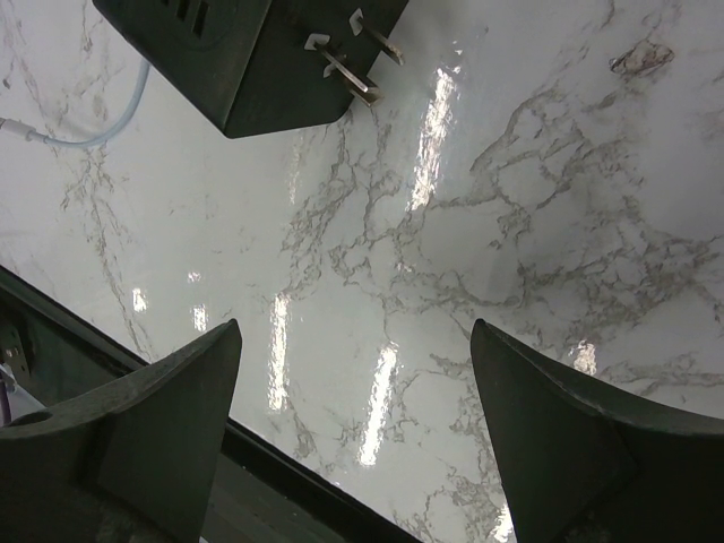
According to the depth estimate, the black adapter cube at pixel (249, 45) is 10.2 centimeters from the camera.
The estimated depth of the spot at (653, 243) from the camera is 12.6 centimeters.
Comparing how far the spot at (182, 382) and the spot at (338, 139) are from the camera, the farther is the spot at (338, 139).
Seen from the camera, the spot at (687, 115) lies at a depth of 11.2 centimeters.
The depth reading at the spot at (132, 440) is 8.1 centimeters.
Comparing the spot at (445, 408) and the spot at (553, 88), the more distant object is the spot at (445, 408).
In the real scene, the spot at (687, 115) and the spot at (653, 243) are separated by 3.5 centimeters, point to point.
